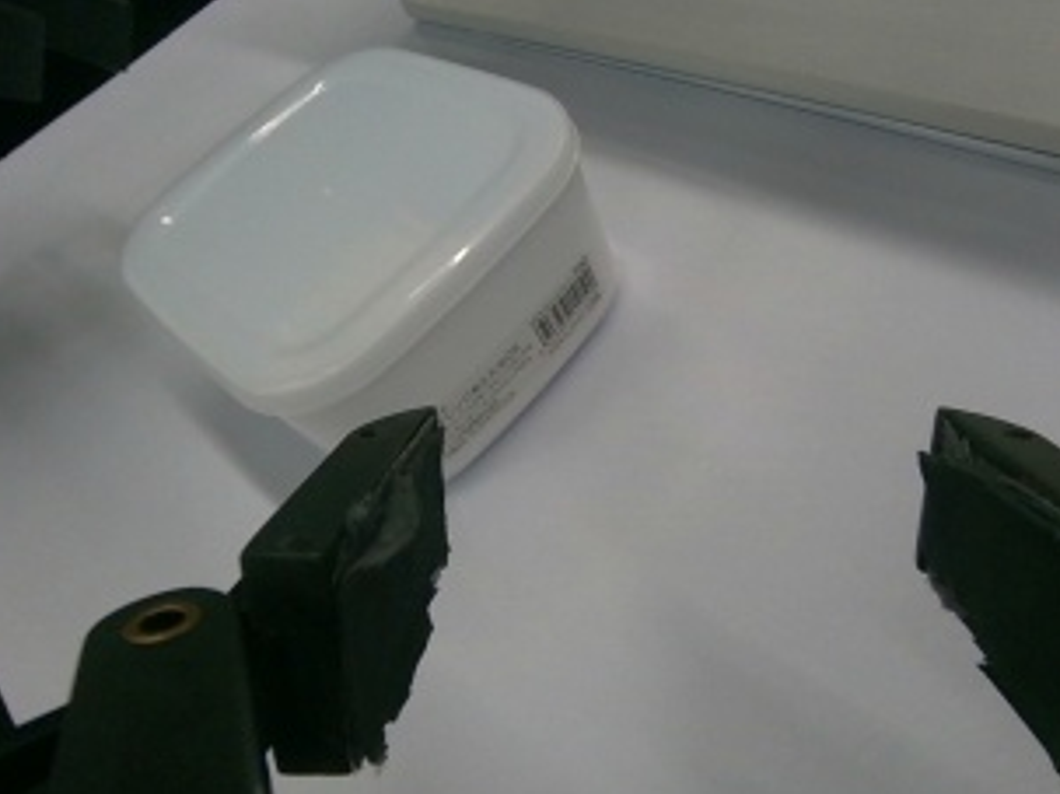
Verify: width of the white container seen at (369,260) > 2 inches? yes
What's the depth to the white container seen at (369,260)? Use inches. 7.5 inches
